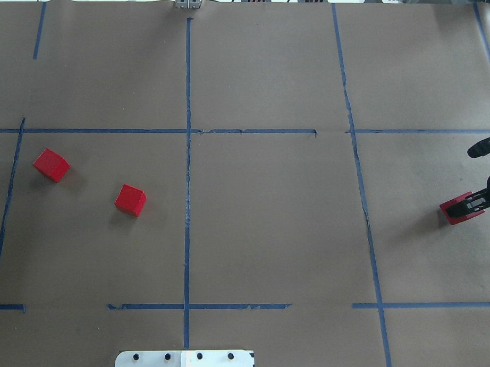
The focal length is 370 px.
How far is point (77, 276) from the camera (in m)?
0.775
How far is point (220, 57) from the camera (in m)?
0.978
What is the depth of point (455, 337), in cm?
73.9
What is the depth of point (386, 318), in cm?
75.6
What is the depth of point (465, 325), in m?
0.750
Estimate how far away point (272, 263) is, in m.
0.789
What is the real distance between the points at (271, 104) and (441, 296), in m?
0.557
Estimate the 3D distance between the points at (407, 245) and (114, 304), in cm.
63.4
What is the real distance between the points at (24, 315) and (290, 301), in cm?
53.9
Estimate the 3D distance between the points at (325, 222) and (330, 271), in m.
0.104
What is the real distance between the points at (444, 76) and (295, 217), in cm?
57.0
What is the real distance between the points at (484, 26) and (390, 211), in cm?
64.1
